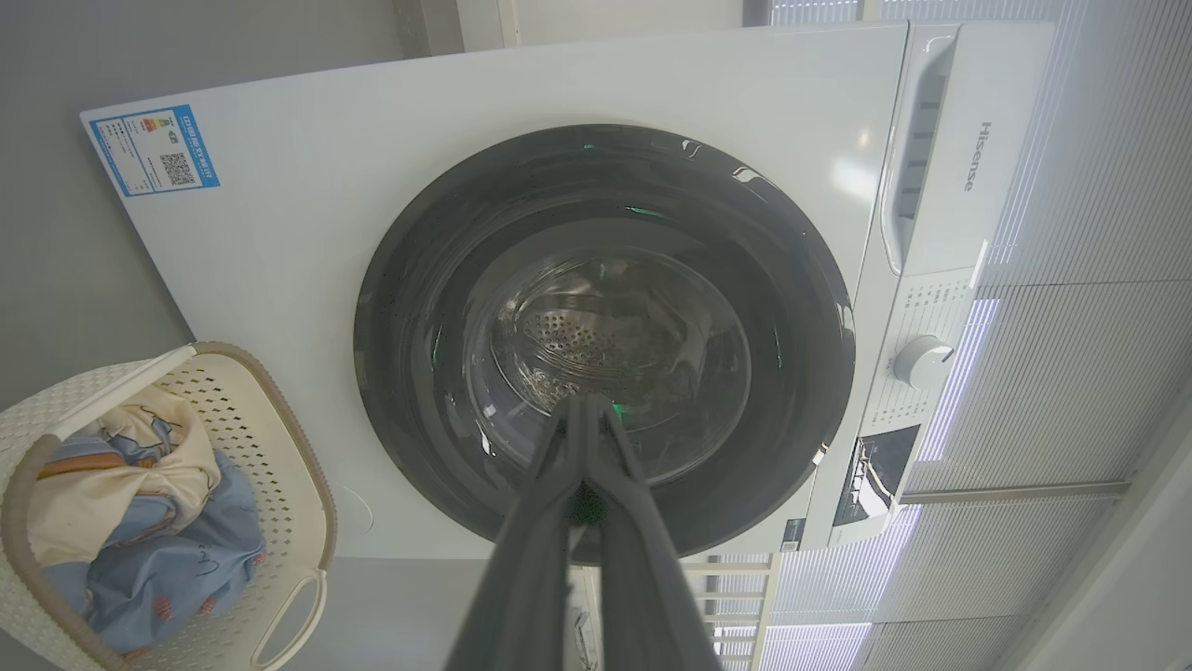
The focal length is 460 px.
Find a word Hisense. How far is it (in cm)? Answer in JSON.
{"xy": [976, 156], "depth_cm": 34.8}
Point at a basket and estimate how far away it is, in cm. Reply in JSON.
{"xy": [280, 438], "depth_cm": 46.0}
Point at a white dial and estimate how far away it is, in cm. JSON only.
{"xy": [922, 361], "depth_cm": 42.6}
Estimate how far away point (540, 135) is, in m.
0.332
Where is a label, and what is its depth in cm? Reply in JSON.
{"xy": [154, 150], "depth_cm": 37.8}
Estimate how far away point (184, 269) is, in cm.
43.1
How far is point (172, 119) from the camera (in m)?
0.364
